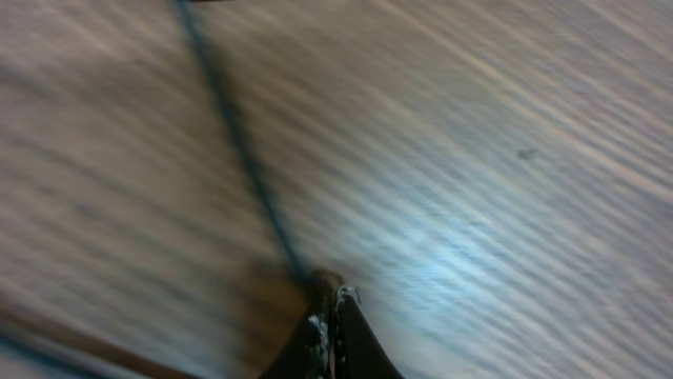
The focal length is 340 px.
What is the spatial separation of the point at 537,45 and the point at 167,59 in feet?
0.40

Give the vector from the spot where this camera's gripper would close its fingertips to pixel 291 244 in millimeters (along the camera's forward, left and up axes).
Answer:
(10, 13, 17)

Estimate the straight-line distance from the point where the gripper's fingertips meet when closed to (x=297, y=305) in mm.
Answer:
15

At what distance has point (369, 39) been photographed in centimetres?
11.1

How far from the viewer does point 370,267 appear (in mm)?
107

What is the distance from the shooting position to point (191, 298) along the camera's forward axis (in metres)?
0.10

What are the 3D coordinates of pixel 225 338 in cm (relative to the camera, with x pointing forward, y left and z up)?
(10.2, 3.4, -4.4)

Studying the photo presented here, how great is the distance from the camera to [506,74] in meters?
0.11

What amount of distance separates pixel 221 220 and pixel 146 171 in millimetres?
27

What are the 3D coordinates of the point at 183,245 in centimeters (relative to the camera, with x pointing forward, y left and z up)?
(10.3, 4.7, -1.7)

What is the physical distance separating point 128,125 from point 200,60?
3.0 cm

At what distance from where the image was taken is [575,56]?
0.12 m

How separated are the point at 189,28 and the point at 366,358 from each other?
10.6 centimetres

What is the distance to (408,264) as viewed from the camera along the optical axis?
10.8 cm

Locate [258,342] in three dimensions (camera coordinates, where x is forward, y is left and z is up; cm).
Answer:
(10.3, 2.4, -4.6)

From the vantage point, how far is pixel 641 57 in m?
0.12

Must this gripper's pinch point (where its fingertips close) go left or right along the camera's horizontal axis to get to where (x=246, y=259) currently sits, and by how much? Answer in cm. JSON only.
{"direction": "left", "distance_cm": 2.7}

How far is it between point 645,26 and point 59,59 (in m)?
0.20

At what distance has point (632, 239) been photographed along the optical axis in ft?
0.38

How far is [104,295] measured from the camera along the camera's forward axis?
0.328 ft

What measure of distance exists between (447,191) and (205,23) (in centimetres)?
9.4

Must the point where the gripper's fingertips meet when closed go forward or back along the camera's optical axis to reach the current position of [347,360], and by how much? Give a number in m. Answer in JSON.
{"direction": "back", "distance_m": 0.035}
